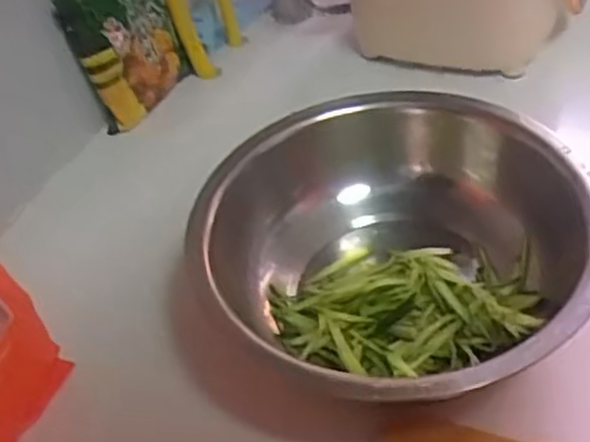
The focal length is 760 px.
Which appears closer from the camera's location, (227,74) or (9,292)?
(9,292)

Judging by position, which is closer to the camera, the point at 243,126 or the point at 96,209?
the point at 96,209

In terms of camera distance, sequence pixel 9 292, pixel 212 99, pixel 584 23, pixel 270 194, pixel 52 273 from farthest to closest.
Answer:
pixel 584 23 → pixel 212 99 → pixel 52 273 → pixel 270 194 → pixel 9 292

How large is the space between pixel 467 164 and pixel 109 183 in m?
0.34

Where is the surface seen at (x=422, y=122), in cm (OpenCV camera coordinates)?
(10.3, -7.9, 60.5)

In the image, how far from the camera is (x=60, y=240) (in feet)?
2.35

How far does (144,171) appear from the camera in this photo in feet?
2.48

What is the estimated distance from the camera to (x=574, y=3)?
0.74 meters

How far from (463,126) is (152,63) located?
33.1 centimetres

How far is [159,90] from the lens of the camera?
78.4cm

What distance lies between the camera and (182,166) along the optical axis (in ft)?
2.54

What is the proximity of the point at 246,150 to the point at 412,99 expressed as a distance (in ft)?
0.48

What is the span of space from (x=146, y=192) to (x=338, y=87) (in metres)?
0.25

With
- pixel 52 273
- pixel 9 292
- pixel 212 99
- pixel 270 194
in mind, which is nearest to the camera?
pixel 9 292

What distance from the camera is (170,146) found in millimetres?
779

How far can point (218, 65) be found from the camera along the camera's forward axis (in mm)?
842

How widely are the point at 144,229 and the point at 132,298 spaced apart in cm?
6.7

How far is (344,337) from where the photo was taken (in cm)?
51.6

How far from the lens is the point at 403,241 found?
621mm

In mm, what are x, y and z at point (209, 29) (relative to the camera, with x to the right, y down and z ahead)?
(-99, -222, 878)

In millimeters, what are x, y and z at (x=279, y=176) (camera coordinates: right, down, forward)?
(-12, -34, 571)

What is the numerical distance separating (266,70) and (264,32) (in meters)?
0.06

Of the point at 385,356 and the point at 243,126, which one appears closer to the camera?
the point at 385,356
